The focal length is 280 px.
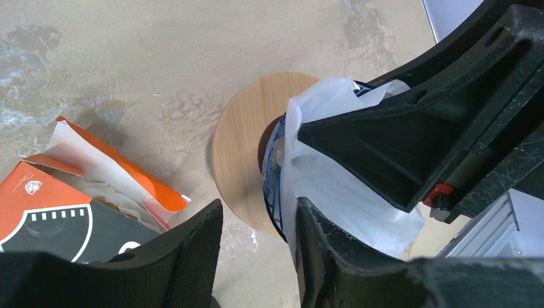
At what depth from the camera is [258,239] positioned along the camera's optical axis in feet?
1.121

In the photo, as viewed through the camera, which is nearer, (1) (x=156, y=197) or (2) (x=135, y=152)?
(1) (x=156, y=197)

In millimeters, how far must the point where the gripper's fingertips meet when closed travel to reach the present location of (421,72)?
114

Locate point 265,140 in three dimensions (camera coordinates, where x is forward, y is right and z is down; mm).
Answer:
(190, -7, -11)

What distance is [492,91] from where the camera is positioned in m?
0.094

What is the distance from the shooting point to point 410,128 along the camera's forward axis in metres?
0.115

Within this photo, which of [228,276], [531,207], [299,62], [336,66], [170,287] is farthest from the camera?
[531,207]

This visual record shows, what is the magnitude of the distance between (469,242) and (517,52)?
0.551 meters

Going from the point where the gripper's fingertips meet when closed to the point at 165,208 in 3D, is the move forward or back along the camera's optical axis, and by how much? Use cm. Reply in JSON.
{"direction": "forward", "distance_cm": 10.0}

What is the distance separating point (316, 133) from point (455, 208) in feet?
0.247

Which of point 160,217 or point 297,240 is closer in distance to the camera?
point 297,240

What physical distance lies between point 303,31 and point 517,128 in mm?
307

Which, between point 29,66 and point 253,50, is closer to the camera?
point 29,66

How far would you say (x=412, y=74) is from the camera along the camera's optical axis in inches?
6.04

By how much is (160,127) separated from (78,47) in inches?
4.05

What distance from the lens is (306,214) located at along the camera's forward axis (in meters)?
0.114

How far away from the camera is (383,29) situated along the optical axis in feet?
1.382

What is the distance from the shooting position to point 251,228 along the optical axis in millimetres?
337

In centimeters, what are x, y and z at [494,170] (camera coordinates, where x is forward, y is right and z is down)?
(10.8, 8.6, 0.6)

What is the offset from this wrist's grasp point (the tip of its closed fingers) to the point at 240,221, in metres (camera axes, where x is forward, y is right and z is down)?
(0.183, -0.035, 0.054)

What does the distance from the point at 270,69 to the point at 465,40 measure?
23.3 cm

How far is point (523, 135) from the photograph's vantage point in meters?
0.098

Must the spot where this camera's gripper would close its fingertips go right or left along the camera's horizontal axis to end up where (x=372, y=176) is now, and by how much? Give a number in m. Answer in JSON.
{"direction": "right", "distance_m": 0.054}

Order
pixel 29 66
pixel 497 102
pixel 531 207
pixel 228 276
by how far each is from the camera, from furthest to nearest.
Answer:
1. pixel 531 207
2. pixel 228 276
3. pixel 29 66
4. pixel 497 102

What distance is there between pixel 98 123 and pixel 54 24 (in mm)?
95

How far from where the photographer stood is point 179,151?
0.983 feet

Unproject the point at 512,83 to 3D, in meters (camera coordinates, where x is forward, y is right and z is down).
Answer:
(0.089, 0.077, -0.024)
